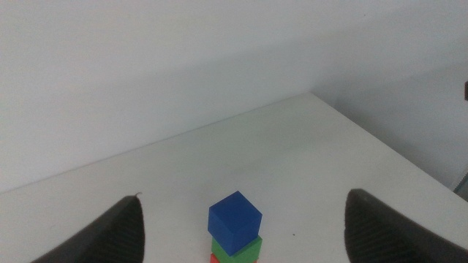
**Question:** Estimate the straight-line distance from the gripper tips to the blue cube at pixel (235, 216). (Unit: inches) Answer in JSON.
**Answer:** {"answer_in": 12.9}

